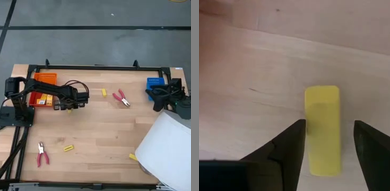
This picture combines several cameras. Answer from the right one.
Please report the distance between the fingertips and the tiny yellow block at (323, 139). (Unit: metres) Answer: around 0.008 m
